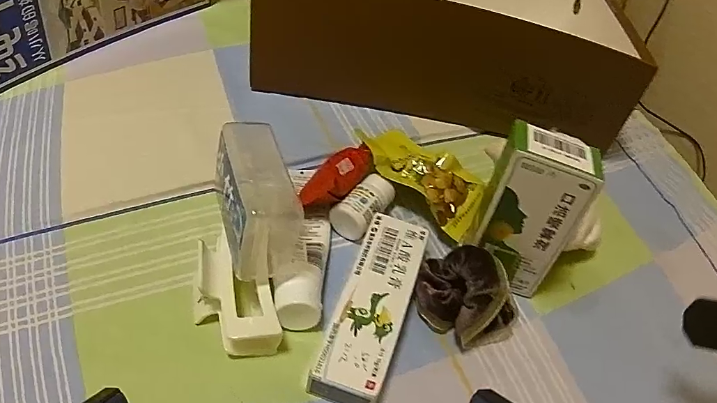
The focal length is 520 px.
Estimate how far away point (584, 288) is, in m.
0.35
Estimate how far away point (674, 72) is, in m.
0.80
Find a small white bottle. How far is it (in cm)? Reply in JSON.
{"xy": [371, 197], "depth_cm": 34.9}
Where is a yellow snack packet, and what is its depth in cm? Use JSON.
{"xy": [449, 188], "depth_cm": 36.9}
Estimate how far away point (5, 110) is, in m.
0.41
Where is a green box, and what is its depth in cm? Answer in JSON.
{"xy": [545, 178], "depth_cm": 26.3}
